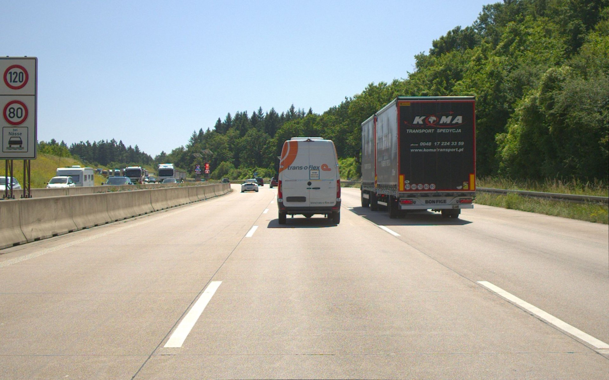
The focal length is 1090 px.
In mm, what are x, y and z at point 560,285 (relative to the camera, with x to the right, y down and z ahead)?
(3622, 1382, 15250)

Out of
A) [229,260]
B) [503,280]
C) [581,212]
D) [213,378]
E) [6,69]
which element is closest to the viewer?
[213,378]

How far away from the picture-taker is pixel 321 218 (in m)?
33.2

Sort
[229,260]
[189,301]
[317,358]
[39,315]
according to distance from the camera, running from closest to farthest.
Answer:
[317,358] → [39,315] → [189,301] → [229,260]

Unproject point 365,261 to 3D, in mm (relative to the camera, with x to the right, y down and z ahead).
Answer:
(1132, 1350, 19533)

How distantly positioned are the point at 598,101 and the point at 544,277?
34.3m

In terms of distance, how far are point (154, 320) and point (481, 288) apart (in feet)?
16.9

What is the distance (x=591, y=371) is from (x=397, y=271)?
9000 millimetres

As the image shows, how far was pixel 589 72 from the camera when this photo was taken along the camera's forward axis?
53.1 meters

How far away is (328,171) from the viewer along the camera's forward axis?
31.7 meters

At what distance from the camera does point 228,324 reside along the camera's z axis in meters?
11.2

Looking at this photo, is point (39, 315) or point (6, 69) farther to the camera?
point (6, 69)

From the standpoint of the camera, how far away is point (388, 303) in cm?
1311

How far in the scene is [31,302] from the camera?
43.1 ft

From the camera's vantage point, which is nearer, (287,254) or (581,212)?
(287,254)

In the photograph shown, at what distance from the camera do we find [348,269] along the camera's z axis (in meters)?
17.8

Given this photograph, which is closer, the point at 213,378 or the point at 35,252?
the point at 213,378

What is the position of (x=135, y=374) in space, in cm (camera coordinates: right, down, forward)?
(-128, 144, 836)

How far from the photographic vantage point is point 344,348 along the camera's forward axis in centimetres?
968

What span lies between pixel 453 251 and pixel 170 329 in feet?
38.2

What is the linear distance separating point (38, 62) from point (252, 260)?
1394 cm

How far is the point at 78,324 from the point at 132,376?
3129 mm

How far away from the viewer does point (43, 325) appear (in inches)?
443
